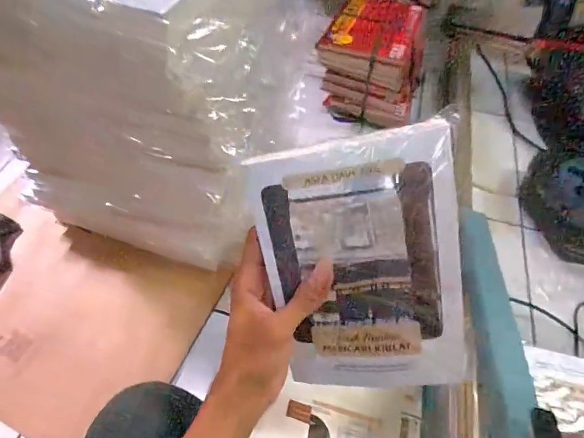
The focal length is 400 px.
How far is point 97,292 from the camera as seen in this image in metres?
0.57

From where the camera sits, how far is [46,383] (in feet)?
1.68

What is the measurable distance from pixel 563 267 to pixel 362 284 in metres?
0.52

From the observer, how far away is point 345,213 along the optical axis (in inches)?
11.25

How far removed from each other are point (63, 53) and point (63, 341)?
0.38 metres

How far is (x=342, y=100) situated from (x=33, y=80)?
0.52m

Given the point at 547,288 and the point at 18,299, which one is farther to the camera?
the point at 547,288

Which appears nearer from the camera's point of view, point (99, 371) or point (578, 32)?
point (99, 371)

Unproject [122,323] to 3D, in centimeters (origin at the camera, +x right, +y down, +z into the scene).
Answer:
(-24.5, 15.1, 56.6)

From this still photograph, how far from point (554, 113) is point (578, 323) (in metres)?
0.48

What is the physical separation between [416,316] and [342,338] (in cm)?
5.9

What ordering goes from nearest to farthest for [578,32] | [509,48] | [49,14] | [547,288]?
[49,14] < [547,288] < [578,32] < [509,48]

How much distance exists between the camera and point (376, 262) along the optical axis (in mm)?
299

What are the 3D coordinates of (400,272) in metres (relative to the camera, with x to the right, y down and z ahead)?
(0.079, 0.039, 0.301)

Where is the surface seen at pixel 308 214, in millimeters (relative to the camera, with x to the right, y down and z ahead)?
(11, -3, 287)

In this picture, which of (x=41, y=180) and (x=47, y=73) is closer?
(x=47, y=73)

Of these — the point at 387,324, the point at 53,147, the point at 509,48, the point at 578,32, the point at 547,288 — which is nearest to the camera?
the point at 387,324

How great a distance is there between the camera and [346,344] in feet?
1.06

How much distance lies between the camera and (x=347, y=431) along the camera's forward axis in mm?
418

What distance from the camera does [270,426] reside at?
16.26 inches

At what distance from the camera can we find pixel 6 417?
1.597 feet

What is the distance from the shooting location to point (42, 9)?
42.0cm

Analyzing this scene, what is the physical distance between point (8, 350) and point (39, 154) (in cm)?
26.4
